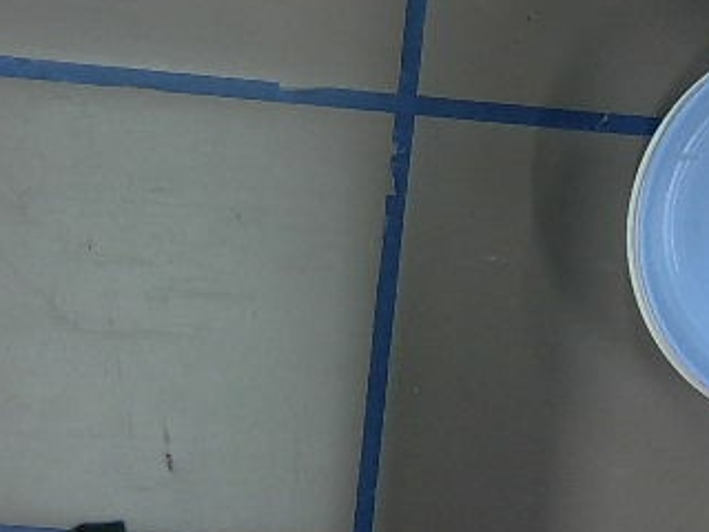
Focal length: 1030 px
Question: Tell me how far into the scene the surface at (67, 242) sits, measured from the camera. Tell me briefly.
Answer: The z-distance from the camera to the surface at (67, 242) is 51.8 centimetres.

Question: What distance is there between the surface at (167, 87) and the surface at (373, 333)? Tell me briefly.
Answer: distance from the surface at (167, 87) to the surface at (373, 333) is roughly 16.2 centimetres

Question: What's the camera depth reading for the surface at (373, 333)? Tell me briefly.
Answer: The surface at (373, 333) appears at a camera distance of 53.2 centimetres.

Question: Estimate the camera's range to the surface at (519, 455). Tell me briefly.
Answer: In this image, the depth of the surface at (519, 455) is roughly 54.6 centimetres.

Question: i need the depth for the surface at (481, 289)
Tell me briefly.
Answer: The camera sees the surface at (481, 289) at a depth of 53.0 centimetres.

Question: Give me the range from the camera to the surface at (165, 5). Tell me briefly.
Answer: The surface at (165, 5) lies at roughly 50.0 centimetres from the camera.

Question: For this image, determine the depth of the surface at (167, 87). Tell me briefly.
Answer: The surface at (167, 87) sits 50.7 centimetres from the camera.

